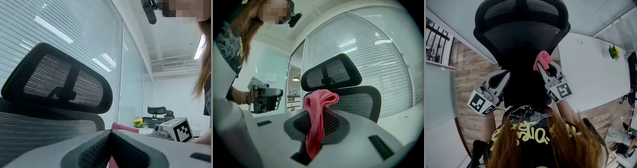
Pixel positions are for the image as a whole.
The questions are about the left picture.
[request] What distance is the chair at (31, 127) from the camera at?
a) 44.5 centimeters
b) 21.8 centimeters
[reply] b)
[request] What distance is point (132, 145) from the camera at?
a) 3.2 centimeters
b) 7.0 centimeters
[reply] b)
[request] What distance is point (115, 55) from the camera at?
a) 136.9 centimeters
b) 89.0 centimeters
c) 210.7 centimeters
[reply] b)
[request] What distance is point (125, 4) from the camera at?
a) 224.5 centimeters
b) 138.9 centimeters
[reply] b)
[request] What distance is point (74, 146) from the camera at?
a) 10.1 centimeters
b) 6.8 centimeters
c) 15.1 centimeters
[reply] b)
